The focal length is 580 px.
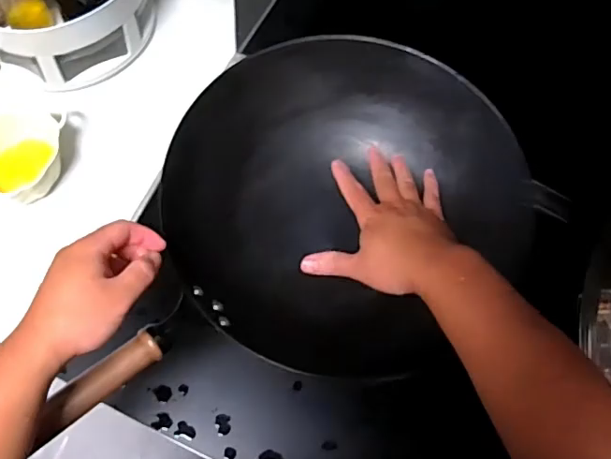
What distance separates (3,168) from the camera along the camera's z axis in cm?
68.1

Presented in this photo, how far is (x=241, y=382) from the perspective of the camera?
62.4cm

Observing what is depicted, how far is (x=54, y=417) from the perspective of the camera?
0.403 metres

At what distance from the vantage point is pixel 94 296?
1.213 feet

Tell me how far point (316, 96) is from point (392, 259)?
0.256 meters

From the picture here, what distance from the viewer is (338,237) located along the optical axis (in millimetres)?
647

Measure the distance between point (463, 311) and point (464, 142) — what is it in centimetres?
25.3

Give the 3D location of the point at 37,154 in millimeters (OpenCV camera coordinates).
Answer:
(-352, -104, 700)

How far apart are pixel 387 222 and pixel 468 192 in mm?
167

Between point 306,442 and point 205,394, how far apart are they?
12.6 cm

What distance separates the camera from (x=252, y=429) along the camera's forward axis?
60.8 cm

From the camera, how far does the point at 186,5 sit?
0.824 metres

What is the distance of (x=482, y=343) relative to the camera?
0.389 meters

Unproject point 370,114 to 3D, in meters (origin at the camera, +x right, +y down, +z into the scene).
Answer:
(0.077, -0.133, 0.660)

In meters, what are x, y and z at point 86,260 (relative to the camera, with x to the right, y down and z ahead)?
(-0.153, 0.021, 0.384)

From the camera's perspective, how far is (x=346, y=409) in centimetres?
62.7
